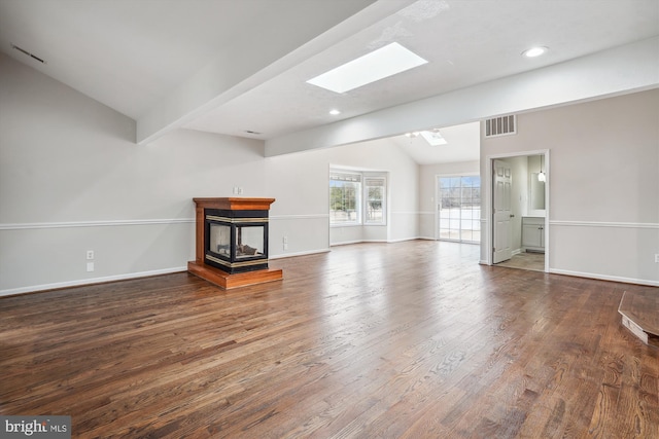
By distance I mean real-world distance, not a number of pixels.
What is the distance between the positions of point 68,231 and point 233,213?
85.0 inches

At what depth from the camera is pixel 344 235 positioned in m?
8.84

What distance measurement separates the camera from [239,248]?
457 centimetres

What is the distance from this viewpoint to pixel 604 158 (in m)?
4.58

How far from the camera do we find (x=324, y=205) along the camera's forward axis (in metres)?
7.43

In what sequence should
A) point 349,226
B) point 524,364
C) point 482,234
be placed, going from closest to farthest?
point 524,364
point 482,234
point 349,226

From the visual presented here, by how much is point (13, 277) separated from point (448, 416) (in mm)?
5013

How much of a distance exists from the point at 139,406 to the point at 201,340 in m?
0.86

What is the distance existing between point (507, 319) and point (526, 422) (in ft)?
5.33

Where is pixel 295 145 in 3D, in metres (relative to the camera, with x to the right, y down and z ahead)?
(-0.61, -1.30, 5.62)

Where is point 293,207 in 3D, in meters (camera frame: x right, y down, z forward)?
(-0.76, -0.27, 6.87)

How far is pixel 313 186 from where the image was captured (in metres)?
7.22

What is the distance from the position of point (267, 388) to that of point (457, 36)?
2.83 m

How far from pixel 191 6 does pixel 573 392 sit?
3.50 metres

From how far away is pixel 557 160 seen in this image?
5004 millimetres

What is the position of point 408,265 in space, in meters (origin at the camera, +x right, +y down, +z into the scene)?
(1.45, 0.85, 5.88)

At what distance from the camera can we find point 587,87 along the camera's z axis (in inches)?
108

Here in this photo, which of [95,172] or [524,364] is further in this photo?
[95,172]

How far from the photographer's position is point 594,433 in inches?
62.3

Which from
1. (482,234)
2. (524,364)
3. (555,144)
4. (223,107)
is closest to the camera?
(524,364)

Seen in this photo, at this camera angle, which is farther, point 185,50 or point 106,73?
point 106,73

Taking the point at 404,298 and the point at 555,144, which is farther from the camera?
the point at 555,144

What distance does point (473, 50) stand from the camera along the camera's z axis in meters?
2.66
